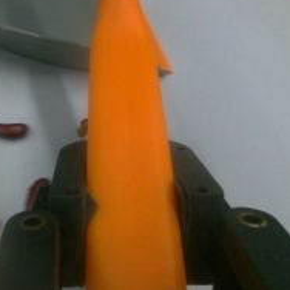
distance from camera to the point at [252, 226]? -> I'd say 71 millimetres.
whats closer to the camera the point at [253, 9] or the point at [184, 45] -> Pretty sure it's the point at [184, 45].
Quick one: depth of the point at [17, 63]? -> Somewhere near 181 millimetres.
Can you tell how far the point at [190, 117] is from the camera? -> 195 millimetres from the camera.
